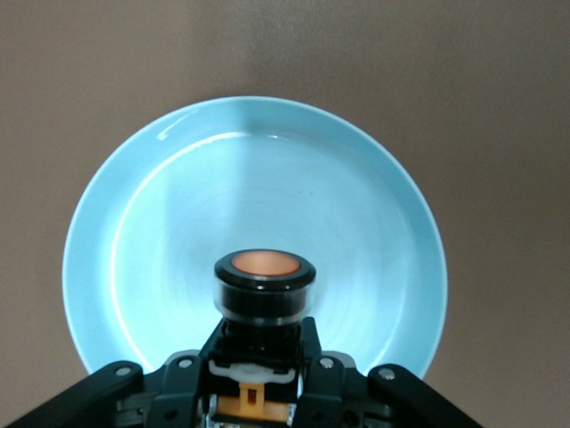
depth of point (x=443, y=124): 17.4 cm
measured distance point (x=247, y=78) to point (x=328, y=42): 4.4 cm
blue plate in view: Yes
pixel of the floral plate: Not in view
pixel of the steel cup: Not visible
